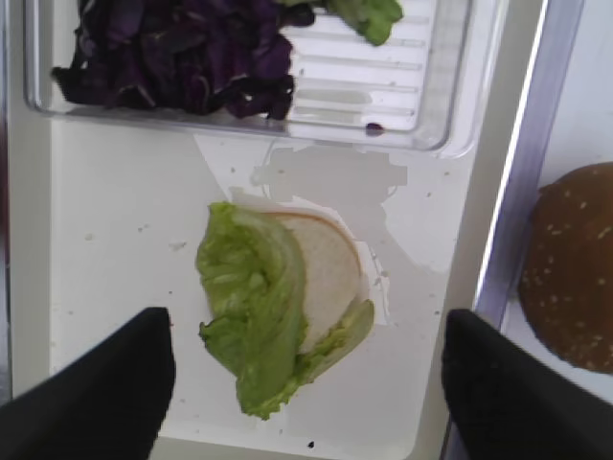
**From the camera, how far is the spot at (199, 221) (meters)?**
Roughly 0.268 meters.

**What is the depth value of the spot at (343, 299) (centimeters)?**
Its depth is about 26.0 centimeters.

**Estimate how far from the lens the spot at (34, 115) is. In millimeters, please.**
I'd say 251 millimeters.

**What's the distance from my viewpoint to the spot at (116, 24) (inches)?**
The camera is 8.8 inches from the spot at (116, 24).

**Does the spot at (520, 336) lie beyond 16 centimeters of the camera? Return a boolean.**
true

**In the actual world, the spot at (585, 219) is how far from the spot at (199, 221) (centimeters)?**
About 19.1 centimeters, straight-line.

